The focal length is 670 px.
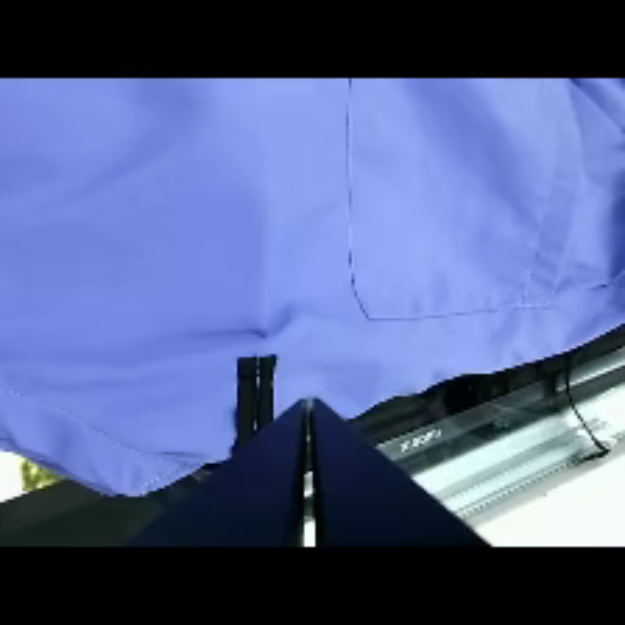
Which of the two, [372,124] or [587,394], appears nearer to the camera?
[372,124]

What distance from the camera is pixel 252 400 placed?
29.1 centimetres

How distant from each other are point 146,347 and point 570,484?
29.9 cm

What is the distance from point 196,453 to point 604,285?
27.5cm

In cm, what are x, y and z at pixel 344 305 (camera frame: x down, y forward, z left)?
(-0.8, 31.5, -2.5)

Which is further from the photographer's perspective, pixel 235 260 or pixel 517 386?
pixel 517 386

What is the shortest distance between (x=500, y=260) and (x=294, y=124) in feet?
0.482

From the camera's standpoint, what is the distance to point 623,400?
450 millimetres

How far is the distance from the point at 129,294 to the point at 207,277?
0.033 meters

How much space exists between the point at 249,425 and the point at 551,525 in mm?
241

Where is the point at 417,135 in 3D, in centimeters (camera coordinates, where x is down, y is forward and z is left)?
(-9.1, 32.4, -6.1)

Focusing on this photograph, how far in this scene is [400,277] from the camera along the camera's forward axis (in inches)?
12.93

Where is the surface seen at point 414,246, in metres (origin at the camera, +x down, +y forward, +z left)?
(-0.038, 0.331, -0.061)

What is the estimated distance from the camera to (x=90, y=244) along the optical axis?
265mm

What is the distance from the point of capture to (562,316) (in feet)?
1.309

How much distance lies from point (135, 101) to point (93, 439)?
0.445 feet

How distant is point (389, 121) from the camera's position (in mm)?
314

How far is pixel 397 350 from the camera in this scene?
335mm

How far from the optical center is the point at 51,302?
0.263 m

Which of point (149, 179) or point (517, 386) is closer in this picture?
point (149, 179)

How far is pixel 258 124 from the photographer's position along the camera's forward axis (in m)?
0.280
